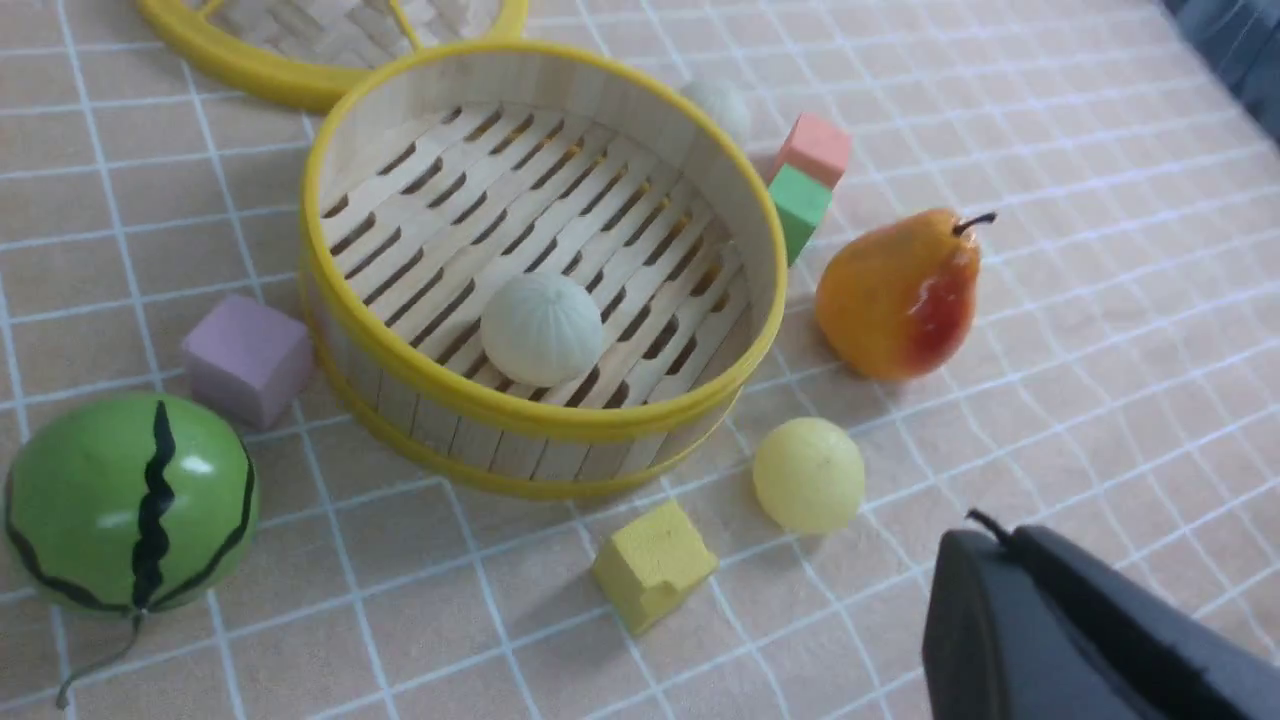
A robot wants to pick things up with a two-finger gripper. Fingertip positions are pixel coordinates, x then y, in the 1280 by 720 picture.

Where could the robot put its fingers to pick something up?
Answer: [[614, 528], [682, 625]]

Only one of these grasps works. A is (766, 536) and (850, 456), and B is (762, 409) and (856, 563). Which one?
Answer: A

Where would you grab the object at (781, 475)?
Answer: [[742, 534], [874, 477]]

